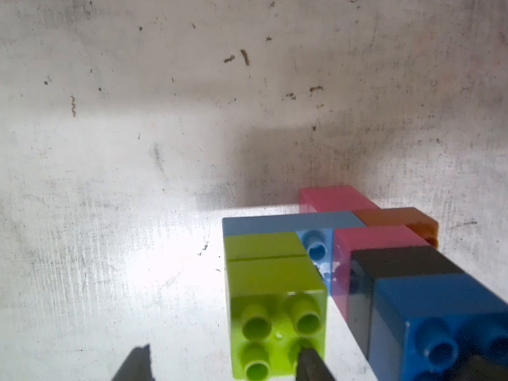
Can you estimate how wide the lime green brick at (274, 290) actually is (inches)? 1.2 in
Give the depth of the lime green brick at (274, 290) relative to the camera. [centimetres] 11.2 cm
